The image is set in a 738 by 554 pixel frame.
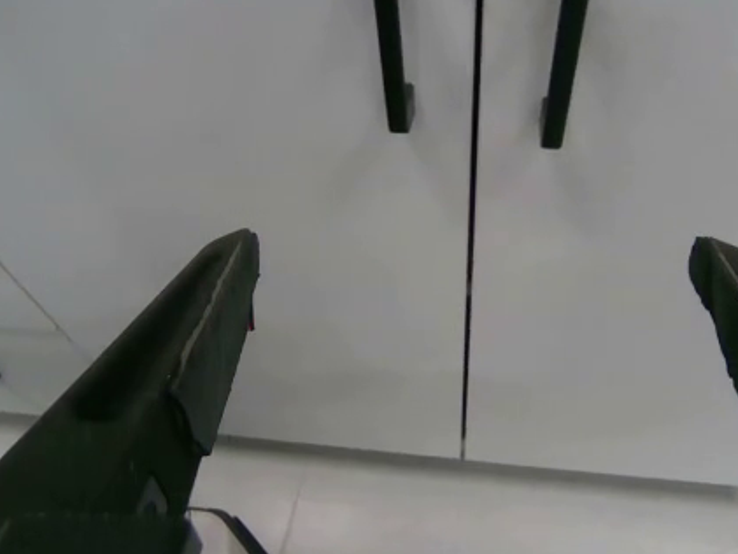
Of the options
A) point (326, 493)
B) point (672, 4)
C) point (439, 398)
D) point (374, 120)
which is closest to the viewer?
point (672, 4)

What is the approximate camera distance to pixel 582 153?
29.9cm

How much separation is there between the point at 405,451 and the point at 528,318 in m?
0.28

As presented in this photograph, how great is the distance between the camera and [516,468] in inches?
26.02

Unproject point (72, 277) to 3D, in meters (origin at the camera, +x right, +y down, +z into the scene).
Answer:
(-0.240, 0.000, 0.499)

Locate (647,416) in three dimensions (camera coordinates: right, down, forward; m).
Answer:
(0.246, 0.123, 0.486)

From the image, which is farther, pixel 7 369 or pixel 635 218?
pixel 7 369

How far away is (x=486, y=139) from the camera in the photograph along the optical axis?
1.011 ft

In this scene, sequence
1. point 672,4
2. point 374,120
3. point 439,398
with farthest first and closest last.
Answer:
point 439,398 > point 374,120 > point 672,4

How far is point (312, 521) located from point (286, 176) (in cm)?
46.0

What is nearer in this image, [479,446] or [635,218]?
[635,218]

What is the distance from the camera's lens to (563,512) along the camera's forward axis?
0.63 meters

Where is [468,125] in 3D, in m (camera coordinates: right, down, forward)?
(0.053, -0.082, 0.303)

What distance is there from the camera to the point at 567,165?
30.8 centimetres

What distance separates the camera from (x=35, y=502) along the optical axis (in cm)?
6.7

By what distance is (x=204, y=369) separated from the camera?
9.5 cm

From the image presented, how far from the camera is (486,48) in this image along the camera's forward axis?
0.27 meters

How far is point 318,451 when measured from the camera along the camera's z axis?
2.343ft

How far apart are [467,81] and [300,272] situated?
0.20 metres

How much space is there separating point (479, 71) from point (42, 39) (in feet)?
0.75

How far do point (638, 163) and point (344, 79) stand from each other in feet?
0.54

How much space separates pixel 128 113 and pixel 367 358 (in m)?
0.26

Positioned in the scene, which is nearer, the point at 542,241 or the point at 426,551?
the point at 542,241
